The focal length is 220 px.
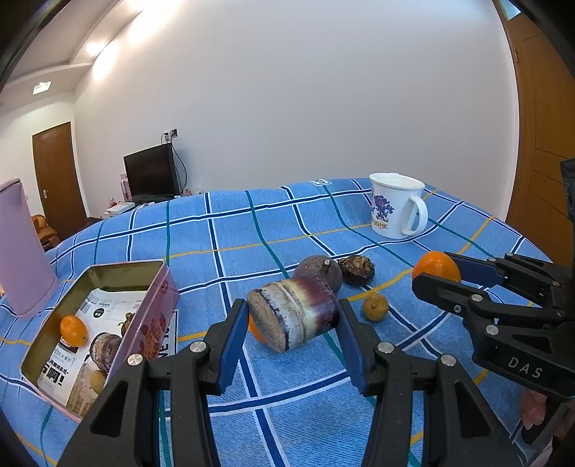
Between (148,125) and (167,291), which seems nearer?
(167,291)

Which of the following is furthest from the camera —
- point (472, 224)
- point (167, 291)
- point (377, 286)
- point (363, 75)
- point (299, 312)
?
point (363, 75)

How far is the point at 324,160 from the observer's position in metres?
1.245

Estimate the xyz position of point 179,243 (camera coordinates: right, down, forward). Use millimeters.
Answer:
(-181, -7, 329)

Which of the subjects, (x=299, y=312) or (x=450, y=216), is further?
(x=450, y=216)

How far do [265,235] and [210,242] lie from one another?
92 millimetres

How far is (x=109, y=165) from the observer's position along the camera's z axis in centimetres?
197.7

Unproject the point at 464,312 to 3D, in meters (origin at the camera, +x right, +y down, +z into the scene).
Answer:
(0.097, 0.036, 0.090)

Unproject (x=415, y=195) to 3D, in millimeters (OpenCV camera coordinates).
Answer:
(196, -81, 300)

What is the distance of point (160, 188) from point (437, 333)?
2022mm

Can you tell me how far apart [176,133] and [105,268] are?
1735 mm

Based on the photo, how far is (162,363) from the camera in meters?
0.068

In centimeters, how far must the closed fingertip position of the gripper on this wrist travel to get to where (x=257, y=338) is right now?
7.6

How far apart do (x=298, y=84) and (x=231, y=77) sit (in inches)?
19.48

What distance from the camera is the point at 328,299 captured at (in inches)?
4.10

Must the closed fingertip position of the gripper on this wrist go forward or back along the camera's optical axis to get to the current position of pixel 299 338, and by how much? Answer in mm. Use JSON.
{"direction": "back", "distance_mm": 33}

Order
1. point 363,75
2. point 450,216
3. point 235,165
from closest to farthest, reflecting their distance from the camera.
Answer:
point 450,216 < point 363,75 < point 235,165

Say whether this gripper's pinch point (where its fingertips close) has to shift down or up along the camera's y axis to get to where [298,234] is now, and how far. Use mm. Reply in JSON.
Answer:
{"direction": "up", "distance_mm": 57}

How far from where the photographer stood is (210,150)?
57.55 inches

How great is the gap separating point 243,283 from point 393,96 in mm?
1271

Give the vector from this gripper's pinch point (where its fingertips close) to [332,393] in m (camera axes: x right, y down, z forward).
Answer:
(0.032, 0.075, 0.007)

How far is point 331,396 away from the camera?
0.135 meters

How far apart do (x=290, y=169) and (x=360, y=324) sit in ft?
4.470

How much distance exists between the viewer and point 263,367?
16.1cm

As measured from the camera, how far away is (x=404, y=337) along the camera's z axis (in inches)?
6.90

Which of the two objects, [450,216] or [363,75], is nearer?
[450,216]

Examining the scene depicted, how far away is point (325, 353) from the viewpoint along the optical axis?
0.171 meters
